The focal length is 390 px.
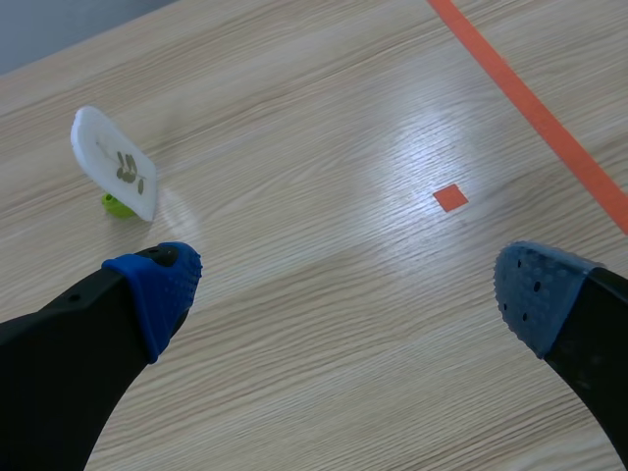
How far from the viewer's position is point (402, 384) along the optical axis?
0.867 feet

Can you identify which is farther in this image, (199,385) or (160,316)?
(199,385)

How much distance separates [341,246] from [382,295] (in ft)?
0.167

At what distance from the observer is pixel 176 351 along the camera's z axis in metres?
0.302

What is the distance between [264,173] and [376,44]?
17.4 centimetres

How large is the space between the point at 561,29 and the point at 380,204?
0.235 meters

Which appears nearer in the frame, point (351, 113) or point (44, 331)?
point (44, 331)

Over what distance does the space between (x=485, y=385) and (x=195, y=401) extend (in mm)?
206

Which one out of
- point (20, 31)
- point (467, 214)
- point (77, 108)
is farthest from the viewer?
point (20, 31)

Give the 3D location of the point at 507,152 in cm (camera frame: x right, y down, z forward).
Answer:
(15.5, -7.4, 31.2)

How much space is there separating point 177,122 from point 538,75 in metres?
0.342

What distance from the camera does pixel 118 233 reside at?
1.166 feet

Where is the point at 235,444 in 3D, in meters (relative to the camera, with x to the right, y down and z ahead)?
(-0.058, 0.142, 0.270)

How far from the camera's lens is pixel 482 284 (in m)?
0.279

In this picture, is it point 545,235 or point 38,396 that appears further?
point 545,235

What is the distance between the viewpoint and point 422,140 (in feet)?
1.088

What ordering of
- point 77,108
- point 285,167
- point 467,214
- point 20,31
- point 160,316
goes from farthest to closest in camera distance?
point 20,31
point 77,108
point 285,167
point 467,214
point 160,316

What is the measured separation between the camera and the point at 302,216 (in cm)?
32.7

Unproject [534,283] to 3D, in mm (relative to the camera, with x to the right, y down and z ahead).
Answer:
(51, 10, 91)

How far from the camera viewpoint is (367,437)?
0.256 metres

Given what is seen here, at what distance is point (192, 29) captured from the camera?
442 millimetres

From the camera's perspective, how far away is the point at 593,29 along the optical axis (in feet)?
1.107

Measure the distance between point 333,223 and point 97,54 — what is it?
374 mm
